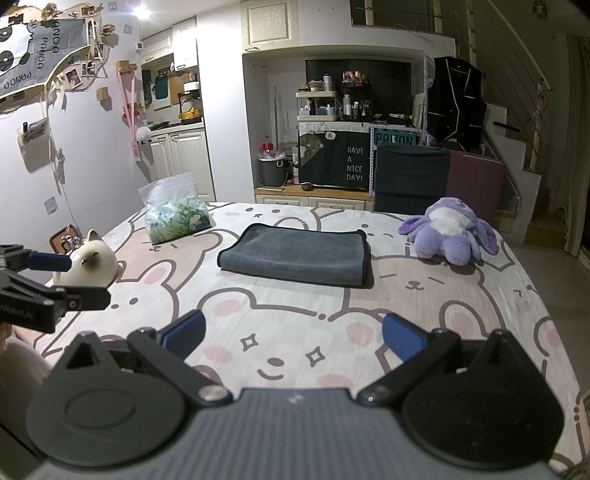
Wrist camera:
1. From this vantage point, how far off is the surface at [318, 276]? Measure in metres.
0.507
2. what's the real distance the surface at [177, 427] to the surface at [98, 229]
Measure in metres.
1.287
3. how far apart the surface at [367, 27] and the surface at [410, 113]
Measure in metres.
0.907
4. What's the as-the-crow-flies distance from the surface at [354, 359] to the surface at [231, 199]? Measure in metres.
2.419
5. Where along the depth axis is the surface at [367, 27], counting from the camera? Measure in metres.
1.449
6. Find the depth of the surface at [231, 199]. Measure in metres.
2.585
